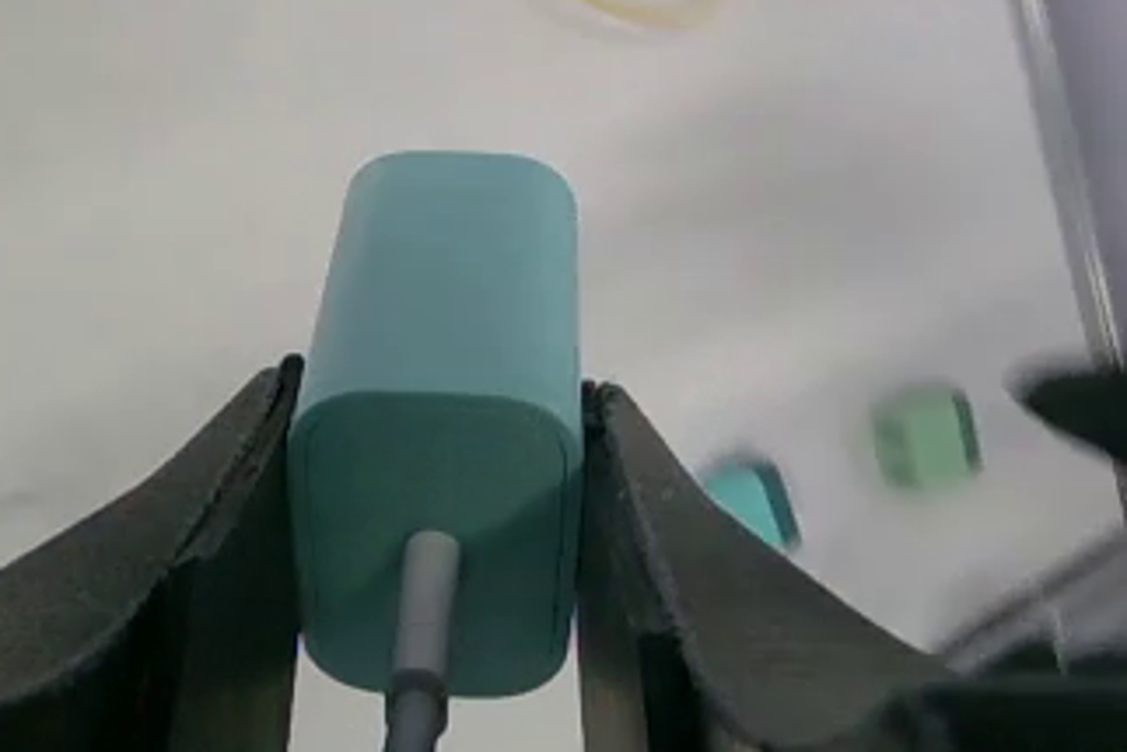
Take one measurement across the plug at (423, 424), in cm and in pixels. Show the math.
Actual span ≈ 2.7 cm
Opposite edges: (292, 424), (582, 424)
Span in pixels = 582 − 292 = 290 px
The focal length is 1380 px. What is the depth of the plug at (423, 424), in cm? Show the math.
Distance from the camera = focal length × actual span ÷ span in pixels = 1380 × 2.7 ÷ 290 = 12.8 cm
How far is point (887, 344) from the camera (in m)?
0.680
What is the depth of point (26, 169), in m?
0.453
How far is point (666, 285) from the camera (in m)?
0.603
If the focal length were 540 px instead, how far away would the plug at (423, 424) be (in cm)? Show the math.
Distance from the camera = focal length × actual span ÷ span in pixels = 540 × 2.7 ÷ 290 = 5.0 cm
